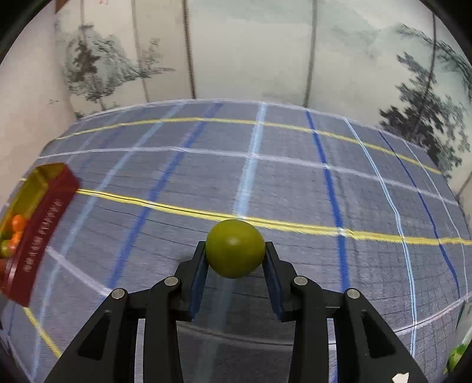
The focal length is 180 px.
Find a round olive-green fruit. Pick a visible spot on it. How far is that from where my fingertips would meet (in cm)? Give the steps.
Where the fingertips would meet: at (235, 249), depth ≈ 12.9 cm
Round olive-green fruit: at (235, 252), depth ≈ 9.7 cm
Forward = object depth − fingertip depth = 9.7 − 12.9 = -3.2 cm
Right of the fingertips ≈ 0.0 cm
Down from the fingertips ≈ -0.8 cm
Total distance = √(forward² + right² + down²) = √((-3.2)² + 0.0² + (-0.8)²) = 3.3 cm
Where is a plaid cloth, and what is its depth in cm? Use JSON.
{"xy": [295, 183], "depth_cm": 20.6}
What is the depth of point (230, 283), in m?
0.136
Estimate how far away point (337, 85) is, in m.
0.515
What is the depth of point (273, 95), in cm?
65.0
